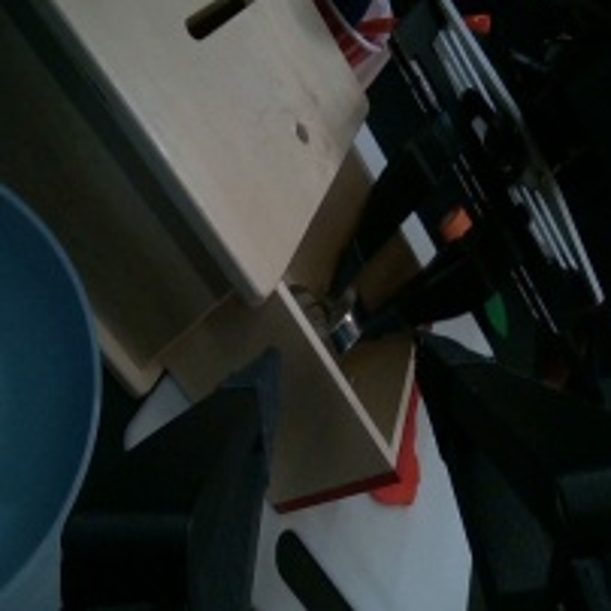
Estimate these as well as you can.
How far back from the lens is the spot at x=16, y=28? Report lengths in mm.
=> Maybe 163 millimetres.
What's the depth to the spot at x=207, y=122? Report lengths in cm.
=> About 17.3 centimetres from the camera.
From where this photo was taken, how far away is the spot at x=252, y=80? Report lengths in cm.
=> It's 19.7 centimetres away.
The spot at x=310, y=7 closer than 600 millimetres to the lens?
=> yes
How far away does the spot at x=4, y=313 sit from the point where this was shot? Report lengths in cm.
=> Maybe 19.5 centimetres.
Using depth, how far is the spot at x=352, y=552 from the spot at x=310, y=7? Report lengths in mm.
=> Somewhere around 249 millimetres.
